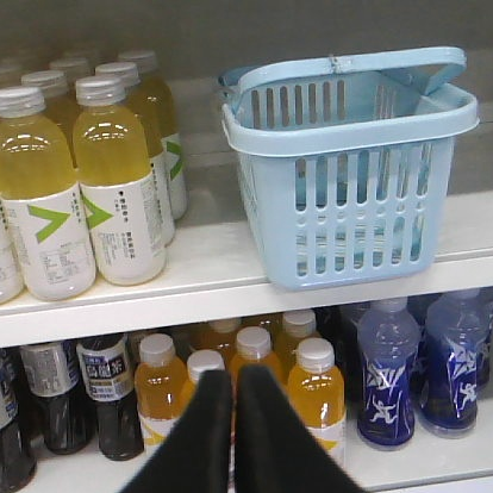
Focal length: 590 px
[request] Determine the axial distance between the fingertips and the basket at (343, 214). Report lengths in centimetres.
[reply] 36 cm
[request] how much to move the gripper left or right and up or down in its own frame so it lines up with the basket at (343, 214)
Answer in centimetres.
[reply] right 10 cm, down 7 cm
